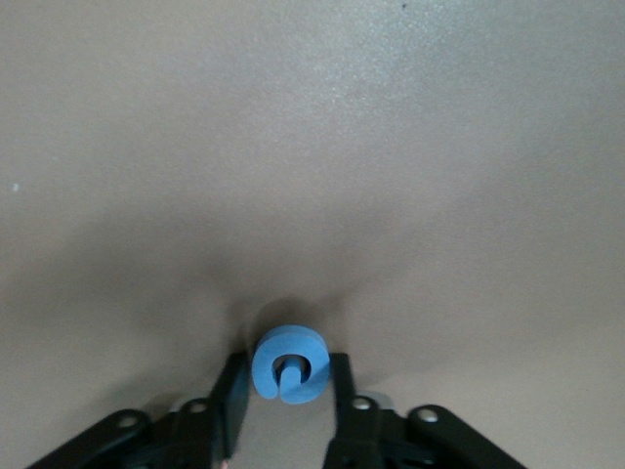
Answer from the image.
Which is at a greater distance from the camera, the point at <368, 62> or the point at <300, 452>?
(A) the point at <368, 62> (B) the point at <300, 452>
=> (B)
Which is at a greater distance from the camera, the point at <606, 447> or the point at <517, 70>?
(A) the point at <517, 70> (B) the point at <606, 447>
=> (B)
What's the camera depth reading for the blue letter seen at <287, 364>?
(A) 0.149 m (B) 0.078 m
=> (A)
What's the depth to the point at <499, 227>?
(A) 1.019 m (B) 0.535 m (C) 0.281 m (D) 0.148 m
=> (D)
